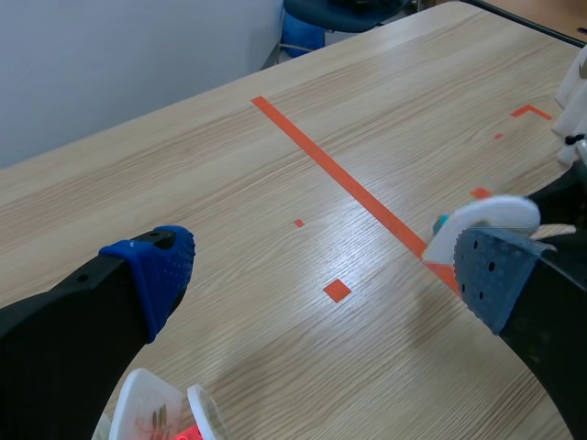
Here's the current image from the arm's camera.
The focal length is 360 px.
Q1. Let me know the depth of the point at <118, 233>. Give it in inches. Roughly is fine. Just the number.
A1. 16

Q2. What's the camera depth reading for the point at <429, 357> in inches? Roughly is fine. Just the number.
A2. 12

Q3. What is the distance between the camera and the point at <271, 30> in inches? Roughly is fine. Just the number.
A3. 64

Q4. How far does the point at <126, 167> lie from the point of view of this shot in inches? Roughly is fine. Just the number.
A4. 18

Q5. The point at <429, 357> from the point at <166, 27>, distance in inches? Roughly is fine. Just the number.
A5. 44

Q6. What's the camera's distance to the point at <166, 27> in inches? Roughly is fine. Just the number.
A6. 41

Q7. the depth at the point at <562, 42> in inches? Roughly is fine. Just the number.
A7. 25

